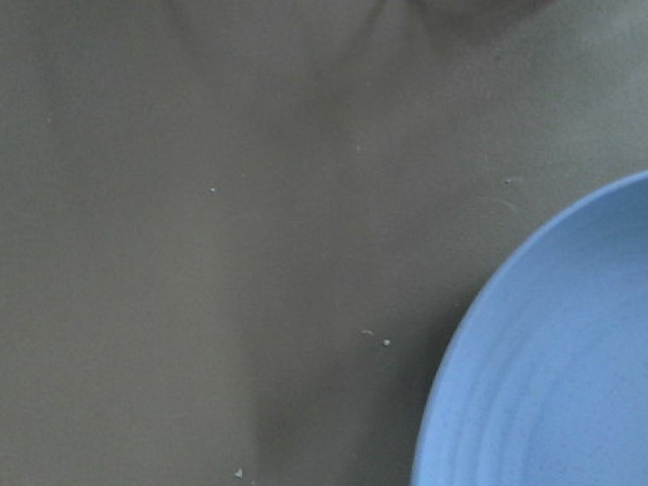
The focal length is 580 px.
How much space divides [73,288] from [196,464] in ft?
0.22

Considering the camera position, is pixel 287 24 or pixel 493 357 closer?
pixel 493 357

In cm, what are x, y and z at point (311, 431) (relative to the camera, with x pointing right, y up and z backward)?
(-0.4, -6.0, -18.7)

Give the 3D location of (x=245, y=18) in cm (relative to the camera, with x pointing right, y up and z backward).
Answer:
(-2.8, 8.0, -20.5)

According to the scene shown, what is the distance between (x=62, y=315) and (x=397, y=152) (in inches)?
4.87

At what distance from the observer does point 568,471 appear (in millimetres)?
195

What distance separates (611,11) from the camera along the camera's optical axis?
0.23m

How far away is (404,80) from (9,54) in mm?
136

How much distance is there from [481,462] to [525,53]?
0.15 metres

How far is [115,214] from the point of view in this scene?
188 millimetres

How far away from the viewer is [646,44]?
0.750ft

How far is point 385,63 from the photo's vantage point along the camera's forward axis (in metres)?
0.21

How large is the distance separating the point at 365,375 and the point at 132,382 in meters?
0.07

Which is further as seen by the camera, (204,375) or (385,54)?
(385,54)

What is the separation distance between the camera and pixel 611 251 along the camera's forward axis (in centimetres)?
20.0

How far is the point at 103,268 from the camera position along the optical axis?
0.18 meters

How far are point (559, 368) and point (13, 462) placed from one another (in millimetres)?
175

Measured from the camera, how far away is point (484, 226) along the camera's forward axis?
0.21 meters

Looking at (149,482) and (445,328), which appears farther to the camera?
(445,328)

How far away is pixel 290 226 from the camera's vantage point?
19.6 centimetres

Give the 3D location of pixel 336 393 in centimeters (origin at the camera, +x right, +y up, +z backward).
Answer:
(0.4, -4.9, -19.0)
